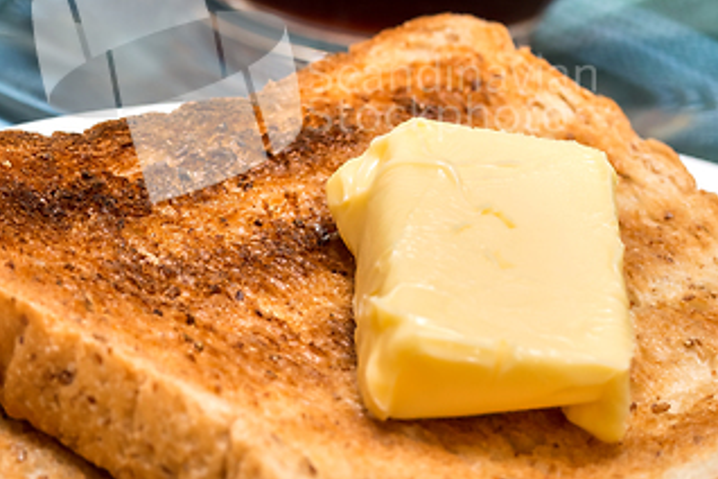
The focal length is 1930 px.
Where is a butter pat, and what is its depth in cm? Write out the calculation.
Location: (486, 276)
Endpoints: (375, 141), (619, 439)
Size in pixels = √((619 - 375)² + (439 - 141)²) = 385 px
Actual size ≈ 3.4 cm
Depth = focal length × actual size / size in pixels = 1930 × 3.4 / 385 = 17.0 cm
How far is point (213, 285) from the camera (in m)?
0.182
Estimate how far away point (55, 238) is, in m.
0.184
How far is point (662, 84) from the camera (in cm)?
25.2
